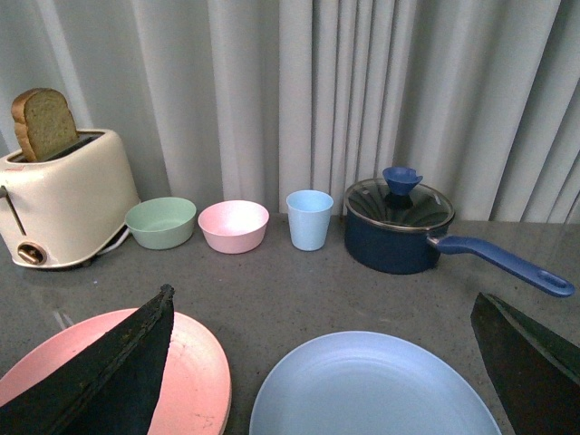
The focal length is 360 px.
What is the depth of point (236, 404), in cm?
36.6
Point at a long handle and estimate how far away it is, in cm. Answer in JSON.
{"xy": [528, 272], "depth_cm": 41.3}
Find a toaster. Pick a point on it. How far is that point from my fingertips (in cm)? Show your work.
Where the fingertips would meet: pixel (318, 303), depth ≈ 10.0 cm
Toaster: pixel (65, 204), depth ≈ 50.2 cm
Ahead = object depth - fingertip depth = 50.2 - 10.0 = 40.2 cm
Right of the fingertips ≈ -32.3 cm
Down from the fingertips ≈ -4.7 cm
Distance = √(ahead² + right² + down²) = √(40.2² + (-32.3)² + (-4.7)²) = 51.8 cm
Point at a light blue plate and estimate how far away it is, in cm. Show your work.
Position in the image: (359, 382)
Edges: (264, 383), (467, 383)
Size in the image = 467 - 264 = 203 px
True size ≈ 20.3 cm
Depth = focal length · true size / size in the image = 360 · 20.3 / 203 = 36.0 cm
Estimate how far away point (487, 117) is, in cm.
60.7
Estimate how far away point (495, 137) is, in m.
0.607
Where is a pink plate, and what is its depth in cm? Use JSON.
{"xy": [196, 387], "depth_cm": 36.5}
